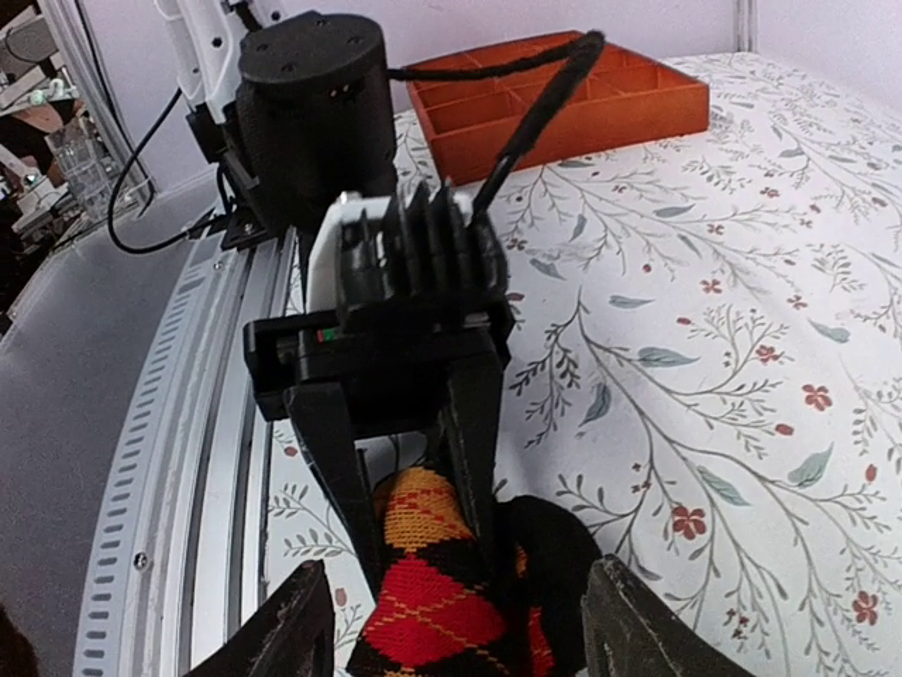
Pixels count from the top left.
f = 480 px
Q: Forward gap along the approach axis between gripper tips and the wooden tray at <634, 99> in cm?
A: 36.1 centimeters
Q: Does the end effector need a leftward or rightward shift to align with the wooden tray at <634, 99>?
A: Right
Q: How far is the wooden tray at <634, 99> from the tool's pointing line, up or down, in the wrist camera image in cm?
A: Up: 11.8 centimeters
